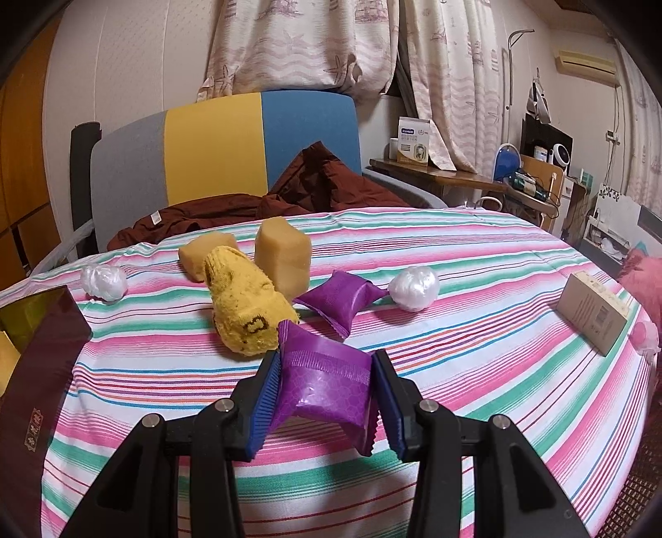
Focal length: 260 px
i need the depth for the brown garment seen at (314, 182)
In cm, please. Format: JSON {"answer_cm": 75.2}
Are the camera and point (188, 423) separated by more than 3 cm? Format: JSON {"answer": true}
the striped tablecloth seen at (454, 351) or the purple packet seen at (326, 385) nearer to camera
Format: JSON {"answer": "purple packet"}
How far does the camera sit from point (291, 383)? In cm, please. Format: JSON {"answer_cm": 9.6}
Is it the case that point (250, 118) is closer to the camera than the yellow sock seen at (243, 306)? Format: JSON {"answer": false}
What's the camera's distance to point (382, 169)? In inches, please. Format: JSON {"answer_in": 43.1}
